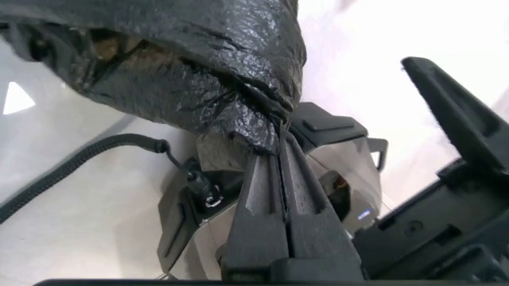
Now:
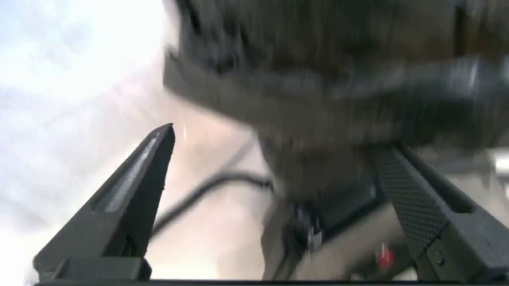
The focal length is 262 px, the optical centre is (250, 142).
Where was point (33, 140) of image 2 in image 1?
out of view
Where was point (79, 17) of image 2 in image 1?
out of view
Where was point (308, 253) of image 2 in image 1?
[205, 218]
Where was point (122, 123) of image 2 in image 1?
out of view
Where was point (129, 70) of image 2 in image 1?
out of view
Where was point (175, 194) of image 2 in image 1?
[44, 160]
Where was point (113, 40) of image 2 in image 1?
out of view
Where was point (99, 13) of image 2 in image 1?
out of view
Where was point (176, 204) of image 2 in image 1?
[46, 172]
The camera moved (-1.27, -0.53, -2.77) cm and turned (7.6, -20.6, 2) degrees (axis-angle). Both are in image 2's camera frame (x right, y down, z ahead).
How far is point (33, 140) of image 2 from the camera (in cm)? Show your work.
In image 1: out of view, so can't triangulate
Estimated depth ~ 45.9 cm
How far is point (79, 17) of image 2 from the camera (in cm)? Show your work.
In image 1: out of view, so can't triangulate
Estimated depth ~ 40.6 cm
